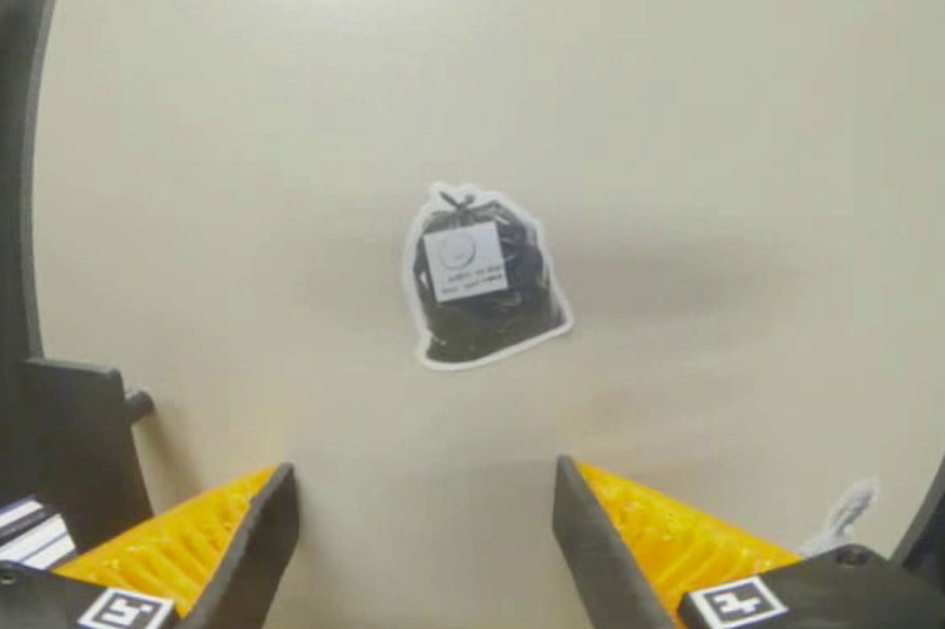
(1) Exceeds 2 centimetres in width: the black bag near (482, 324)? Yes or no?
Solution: Yes.
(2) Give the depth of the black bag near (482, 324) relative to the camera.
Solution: About 153 millimetres.
